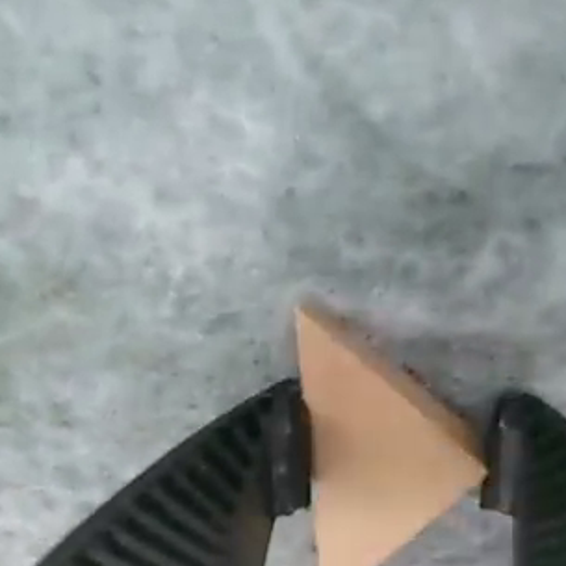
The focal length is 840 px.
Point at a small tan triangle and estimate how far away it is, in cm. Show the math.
Position in the image: (373, 474)
Edges: (312, 455), (477, 439)
Apparent size = √((477 - 312)² + (455 - 439)²) = 166 px
Physical size ≈ 2.3 cm
Distance = focal length × physical size / apparent size = 840 × 2.3 / 166 = 11.6 cm
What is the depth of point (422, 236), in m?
0.11
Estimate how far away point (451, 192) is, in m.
0.11
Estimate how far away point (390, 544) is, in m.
0.12
